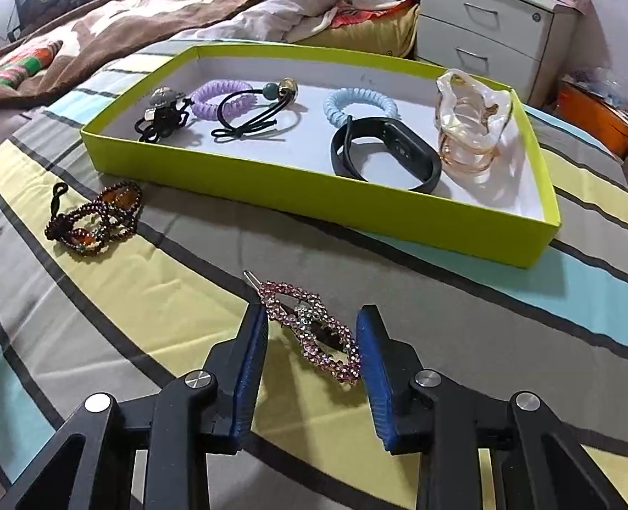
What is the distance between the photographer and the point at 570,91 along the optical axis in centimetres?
71.4

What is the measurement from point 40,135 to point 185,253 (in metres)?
0.25

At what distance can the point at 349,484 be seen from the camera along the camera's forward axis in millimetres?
97

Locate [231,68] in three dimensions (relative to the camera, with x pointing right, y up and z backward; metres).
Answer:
(-0.073, 0.164, -0.259)

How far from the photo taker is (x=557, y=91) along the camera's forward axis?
76.6 centimetres

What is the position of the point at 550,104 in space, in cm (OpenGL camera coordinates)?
(72.8, 44.2, -76.9)

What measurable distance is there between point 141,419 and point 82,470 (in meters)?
0.02

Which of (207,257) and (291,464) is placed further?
(207,257)

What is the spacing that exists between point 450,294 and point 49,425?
19.0cm

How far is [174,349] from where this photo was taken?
127 mm

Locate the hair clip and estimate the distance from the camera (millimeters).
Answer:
(312, 328), 129 millimeters

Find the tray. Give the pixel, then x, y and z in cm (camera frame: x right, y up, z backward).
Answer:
(312, 213), at (-0.1, 2.0, -16.3)

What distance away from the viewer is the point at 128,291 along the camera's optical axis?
14.3cm

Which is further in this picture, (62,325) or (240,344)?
(62,325)

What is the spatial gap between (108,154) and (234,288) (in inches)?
4.80

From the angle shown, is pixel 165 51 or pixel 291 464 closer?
pixel 291 464

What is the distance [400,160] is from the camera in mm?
187

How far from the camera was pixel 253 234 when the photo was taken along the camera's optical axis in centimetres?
16.3

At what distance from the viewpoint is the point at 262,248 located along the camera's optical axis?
158 millimetres
